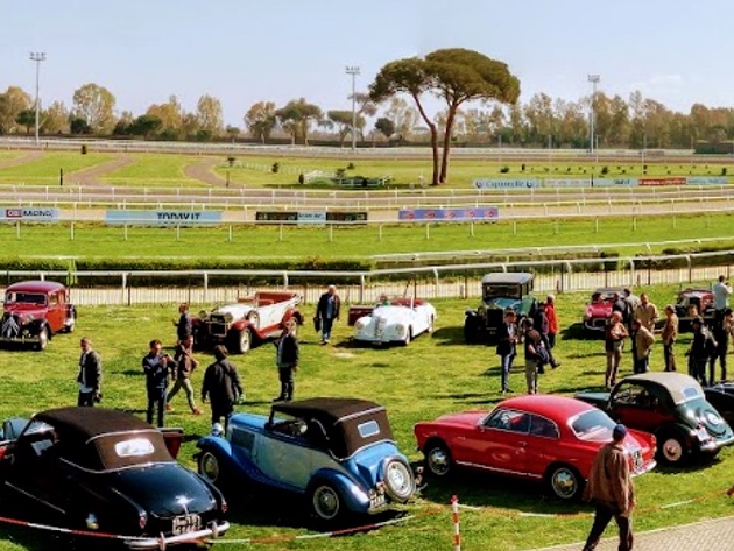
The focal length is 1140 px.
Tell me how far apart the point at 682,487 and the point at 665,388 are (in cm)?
179

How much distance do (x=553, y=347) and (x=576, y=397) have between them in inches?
317

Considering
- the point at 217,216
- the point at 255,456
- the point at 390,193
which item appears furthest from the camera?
the point at 390,193

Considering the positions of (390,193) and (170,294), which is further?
(390,193)

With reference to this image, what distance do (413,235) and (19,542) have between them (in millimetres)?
38099

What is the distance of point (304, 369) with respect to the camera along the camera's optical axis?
2395 cm

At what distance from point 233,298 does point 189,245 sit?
1335 centimetres

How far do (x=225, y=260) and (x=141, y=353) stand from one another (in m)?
12.4

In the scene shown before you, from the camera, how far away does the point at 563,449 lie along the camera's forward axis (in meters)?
14.6

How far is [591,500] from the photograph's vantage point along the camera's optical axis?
11766mm

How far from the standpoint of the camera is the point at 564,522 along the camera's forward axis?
45.0 feet

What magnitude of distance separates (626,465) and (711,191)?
64072 mm

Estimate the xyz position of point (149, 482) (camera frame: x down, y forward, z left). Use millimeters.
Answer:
(2316, 12680, 2427)

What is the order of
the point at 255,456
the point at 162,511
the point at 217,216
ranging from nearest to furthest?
1. the point at 162,511
2. the point at 255,456
3. the point at 217,216

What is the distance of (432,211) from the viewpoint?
173 ft

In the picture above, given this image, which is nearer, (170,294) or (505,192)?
(170,294)

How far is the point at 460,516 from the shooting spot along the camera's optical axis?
1404 cm

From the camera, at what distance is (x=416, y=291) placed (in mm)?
32906

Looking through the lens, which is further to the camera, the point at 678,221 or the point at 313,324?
the point at 678,221

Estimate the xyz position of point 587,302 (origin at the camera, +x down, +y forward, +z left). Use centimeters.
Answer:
(74, 3125, -608)

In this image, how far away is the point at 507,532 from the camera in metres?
13.4

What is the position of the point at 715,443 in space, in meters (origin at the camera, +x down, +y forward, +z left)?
(2.39, 16.16, -4.97)

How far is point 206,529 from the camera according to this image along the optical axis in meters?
12.5
